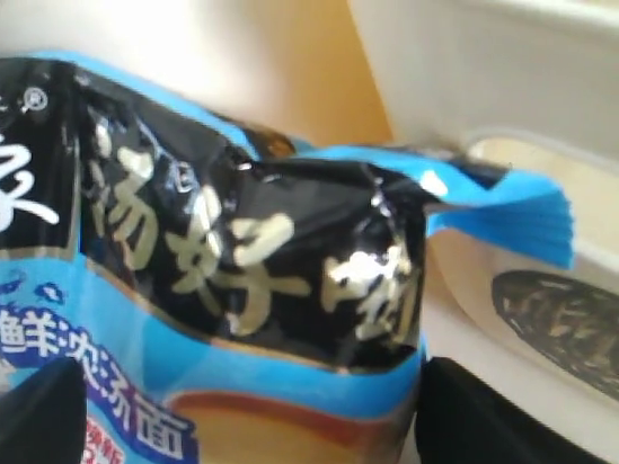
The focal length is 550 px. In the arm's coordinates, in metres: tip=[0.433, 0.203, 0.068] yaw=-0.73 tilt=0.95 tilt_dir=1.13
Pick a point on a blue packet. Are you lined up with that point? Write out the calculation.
Blue packet: at (213, 293)
Spot straight below the gripper: (253, 394)
Gap right in the image ~ 0.005 m (measured in the arm's xy plane; from this camera angle, the point appears left of the landing spot)
Gap up in the image ~ 0.008 m
Image right, in the arm's axes = (cos(yaw), sin(yaw)) = (cos(-0.73), sin(-0.73)) = (0.745, -0.667)
Image up, in the arm's axes = (-sin(yaw), cos(yaw)) = (0.667, 0.745)
Move = gap right * image right + gap up * image up = 0.005 * (0.745, -0.667) + 0.008 * (0.667, 0.745) = (0.009, 0.003) m
New position = tip + move = (0.433, 0.203) + (0.009, 0.003) = (0.442, 0.206) m
Distance to move = sqrt(0.009**2 + 0.003**2) = 0.009 m
Lined up (within 0.02 m)? 0.009 < 0.02, so yes
